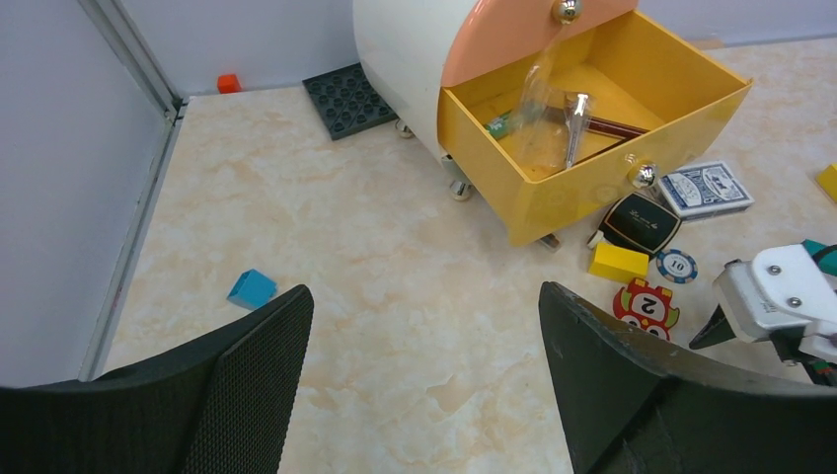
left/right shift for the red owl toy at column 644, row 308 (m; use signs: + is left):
-0.204
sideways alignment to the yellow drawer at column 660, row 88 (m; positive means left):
-0.225
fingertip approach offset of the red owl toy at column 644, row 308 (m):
0.124
